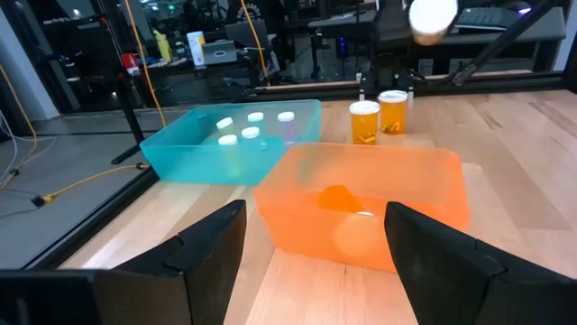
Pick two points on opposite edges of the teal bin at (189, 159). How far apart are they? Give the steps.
True span ≈ 27.6 cm
Edge pixels: (142, 149), (318, 140)
Span in the image = sqrt((318 - 142)^2 + (149 - 140)^2) = 176 px
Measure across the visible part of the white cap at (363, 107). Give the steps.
True span ≈ 4.5 cm
Edge pixels: (350, 107), (379, 107)
Span in the image = 379 - 350 = 29 px
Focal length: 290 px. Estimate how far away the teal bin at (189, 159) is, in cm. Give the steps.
Depth = focal length * true span / span in the image = 290 * 27.6 / 176 = 45.5 cm
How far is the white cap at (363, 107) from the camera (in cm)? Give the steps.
Depth = focal length * true span / span in the image = 290 * 4.5 / 29 = 45.0 cm
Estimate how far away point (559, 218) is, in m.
0.298
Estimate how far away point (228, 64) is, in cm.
196.3
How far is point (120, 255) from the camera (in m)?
0.334
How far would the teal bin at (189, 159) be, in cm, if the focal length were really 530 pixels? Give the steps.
Depth = focal length * true span / span in the image = 530 * 27.6 / 176 = 83.1 cm
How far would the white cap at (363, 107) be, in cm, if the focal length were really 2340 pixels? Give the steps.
Depth = focal length * true span / span in the image = 2340 * 4.5 / 29 = 363.1 cm
